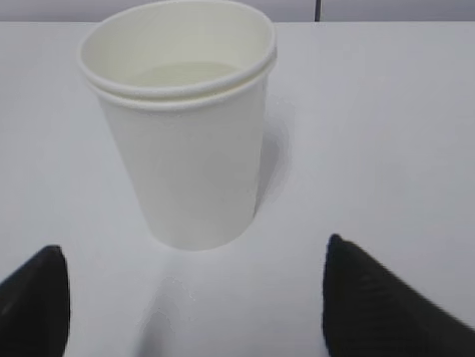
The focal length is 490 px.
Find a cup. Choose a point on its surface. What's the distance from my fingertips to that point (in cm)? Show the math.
Where the fingertips would meet: pixel (195, 273), depth: about 12.1 cm
Cup: pixel (176, 68), depth: about 21.7 cm
Ahead = object depth - fingertip depth = 21.7 - 12.1 = 9.6 cm
Right of the fingertips: about -0.9 cm
Down from the fingertips: about -7.0 cm
Total distance = sqrt(ahead^2 + right^2 + down^2) = sqrt(9.6^2 + (-0.9)^2 + (-7.0)^2) = 11.9 cm
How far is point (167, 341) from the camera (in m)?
0.189
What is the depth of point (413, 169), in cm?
24.8
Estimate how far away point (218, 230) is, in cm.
21.1
